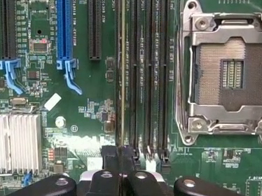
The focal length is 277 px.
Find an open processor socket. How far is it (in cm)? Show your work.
Position in the image: (232, 73)
Opposite edges: (232, 133), (233, 13)
Span in pixels = √((233 − 232)² + (133 − 13)²) = 120 px
Actual span ≈ 8.3 cm
Distance = focal length × actual span ÷ span in pixels = 277 × 8.3 ÷ 120 = 19.2 cm
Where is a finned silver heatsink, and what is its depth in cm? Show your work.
Position in the image: (9, 141)
Opposite edges: (8, 114), (9, 171)
Span in pixels = √((9 − 8)² + (171 − 114)²) = 57 px
Actual span ≈ 4.3 cm
Distance = focal length × actual span ÷ span in pixels = 277 × 4.3 ÷ 57 = 20.9 cm
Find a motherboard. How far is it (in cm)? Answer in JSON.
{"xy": [82, 108], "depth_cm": 20.3}
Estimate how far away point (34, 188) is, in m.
0.095
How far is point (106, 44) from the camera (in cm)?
19.7
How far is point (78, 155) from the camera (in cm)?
20.7
